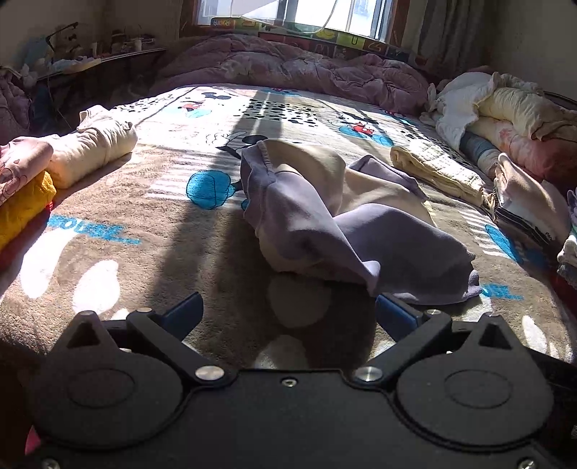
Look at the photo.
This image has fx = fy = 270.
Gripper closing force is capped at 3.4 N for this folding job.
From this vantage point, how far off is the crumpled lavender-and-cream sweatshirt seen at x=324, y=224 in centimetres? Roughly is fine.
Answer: 25
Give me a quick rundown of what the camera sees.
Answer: A bed covered with a patterned brown blanket has a crumpled lavender and cream garment lying in the middle. Folded and piled fabrics sit along both sides, with a bunched purple cover under a window at the back. The black gripper fills the bottom of the frame.
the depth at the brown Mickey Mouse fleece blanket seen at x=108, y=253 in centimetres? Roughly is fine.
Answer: 28
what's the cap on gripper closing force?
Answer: 3.4 N
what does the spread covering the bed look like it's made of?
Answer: It looks like a soft, fuzzy fleece or plush fabric.
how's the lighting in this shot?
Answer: Bright sunlight comes in from the window at the back, leaving strong shadows and dark room edges.
